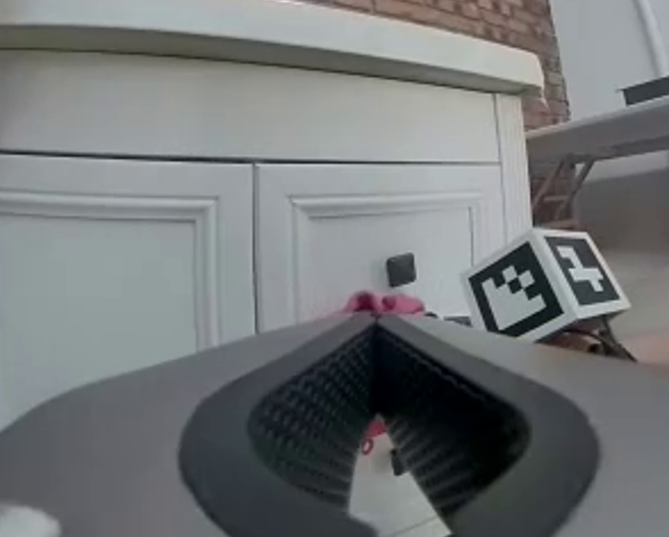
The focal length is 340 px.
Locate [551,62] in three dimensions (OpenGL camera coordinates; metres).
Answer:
(0.824, 0.713, -0.970)

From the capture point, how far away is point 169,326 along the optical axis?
30.2 centimetres

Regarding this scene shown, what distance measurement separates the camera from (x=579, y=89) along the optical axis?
3.121ft

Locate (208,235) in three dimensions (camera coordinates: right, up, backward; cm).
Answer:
(-10.9, 2.5, -29.4)

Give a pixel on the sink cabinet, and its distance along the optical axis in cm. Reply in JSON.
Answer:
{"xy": [89, 271], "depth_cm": 27.5}

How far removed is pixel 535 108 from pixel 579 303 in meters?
1.099

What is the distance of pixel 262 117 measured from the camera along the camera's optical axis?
29.1 cm

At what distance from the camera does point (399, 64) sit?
29.3cm

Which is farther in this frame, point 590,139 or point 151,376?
point 590,139

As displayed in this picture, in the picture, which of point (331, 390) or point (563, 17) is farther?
point (563, 17)

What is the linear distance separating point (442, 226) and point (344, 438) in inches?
11.88

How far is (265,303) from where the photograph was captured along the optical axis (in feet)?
1.044

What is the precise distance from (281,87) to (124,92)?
0.145 meters

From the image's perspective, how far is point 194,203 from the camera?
287mm

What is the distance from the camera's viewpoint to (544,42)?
3.107 feet

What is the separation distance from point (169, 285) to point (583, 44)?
4.674 ft

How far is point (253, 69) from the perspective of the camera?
0.279 m

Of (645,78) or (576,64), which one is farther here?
(576,64)
